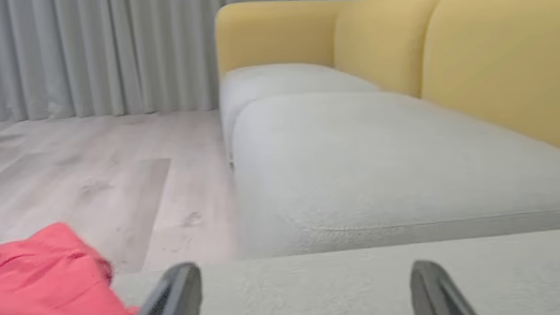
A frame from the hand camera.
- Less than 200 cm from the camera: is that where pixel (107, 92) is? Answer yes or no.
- No
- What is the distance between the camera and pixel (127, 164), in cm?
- 232 cm
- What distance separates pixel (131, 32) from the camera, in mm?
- 3582 mm
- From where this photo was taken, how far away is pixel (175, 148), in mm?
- 2574 mm
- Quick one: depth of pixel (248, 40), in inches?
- 113 in
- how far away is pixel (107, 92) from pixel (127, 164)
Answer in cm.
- 147 cm
